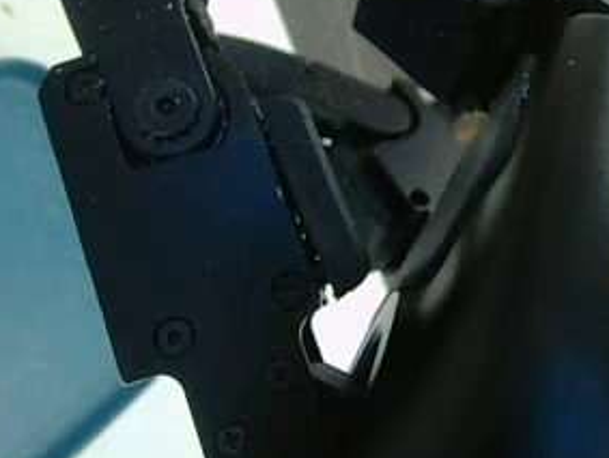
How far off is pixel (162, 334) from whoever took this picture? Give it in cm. 8 cm, roughly.
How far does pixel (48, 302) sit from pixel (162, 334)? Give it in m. Approximately 0.26 m.
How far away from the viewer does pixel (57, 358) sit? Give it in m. Depth: 0.32 m.
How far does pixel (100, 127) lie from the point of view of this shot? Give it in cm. It's about 8 cm away.
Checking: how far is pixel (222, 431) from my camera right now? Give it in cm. The depth is 7 cm.
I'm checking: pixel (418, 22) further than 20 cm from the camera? no
